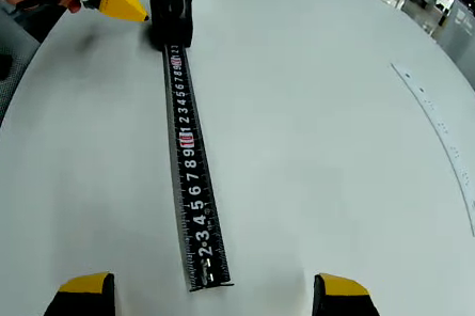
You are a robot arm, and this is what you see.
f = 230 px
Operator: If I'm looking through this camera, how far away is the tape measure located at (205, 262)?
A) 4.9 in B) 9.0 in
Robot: A
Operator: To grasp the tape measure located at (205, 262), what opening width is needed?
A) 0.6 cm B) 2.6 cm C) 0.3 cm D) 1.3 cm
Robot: B
